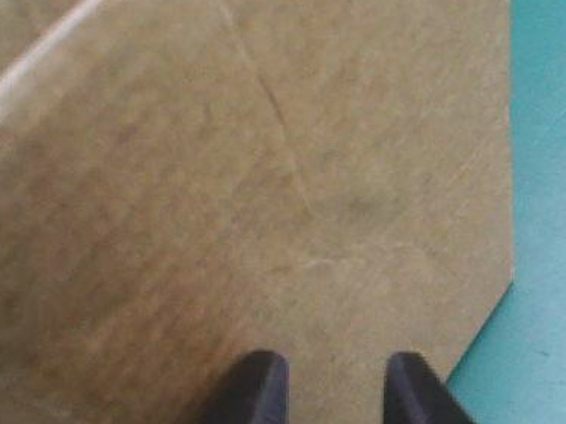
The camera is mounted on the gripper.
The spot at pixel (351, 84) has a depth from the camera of 10.8cm.
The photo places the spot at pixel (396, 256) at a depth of 15.0cm.
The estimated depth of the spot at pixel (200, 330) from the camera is 10.6cm.
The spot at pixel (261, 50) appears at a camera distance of 9.0cm.
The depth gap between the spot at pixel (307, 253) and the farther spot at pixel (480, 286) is 9.0cm.
